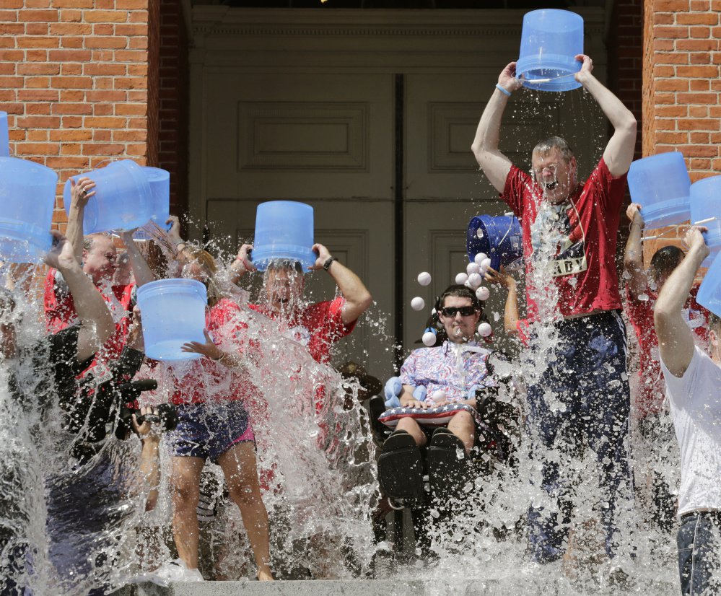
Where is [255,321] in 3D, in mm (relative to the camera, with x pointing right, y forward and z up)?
(-472, 10562, -105)

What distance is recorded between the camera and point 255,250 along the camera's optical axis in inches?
432

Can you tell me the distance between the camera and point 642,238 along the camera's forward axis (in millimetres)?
10297

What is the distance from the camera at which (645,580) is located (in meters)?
8.70

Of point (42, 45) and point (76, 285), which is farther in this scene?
point (42, 45)

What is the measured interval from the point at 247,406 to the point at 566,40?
219 centimetres

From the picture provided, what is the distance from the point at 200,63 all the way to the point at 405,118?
1.66 meters

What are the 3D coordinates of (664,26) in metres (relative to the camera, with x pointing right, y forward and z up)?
(1.68, 13.05, 1.50)

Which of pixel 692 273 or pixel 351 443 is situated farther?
pixel 351 443

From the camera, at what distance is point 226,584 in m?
8.57

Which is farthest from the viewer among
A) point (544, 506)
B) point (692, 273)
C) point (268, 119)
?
point (268, 119)

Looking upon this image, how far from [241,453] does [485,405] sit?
160 centimetres

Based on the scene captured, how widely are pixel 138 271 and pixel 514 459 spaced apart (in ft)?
6.67

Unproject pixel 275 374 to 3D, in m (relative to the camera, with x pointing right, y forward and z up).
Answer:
(-0.39, 10.87, -0.35)

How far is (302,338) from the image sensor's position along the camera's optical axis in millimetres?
10906

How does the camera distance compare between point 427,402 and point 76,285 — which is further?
point 427,402

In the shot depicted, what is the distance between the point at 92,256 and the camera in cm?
975

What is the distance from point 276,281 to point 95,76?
108 inches

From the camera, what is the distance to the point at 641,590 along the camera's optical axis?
8492mm

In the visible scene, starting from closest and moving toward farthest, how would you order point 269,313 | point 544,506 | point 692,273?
point 692,273, point 544,506, point 269,313

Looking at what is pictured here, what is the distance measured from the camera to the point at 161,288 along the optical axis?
920 cm

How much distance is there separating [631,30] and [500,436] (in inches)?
265

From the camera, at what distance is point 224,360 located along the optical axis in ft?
32.9
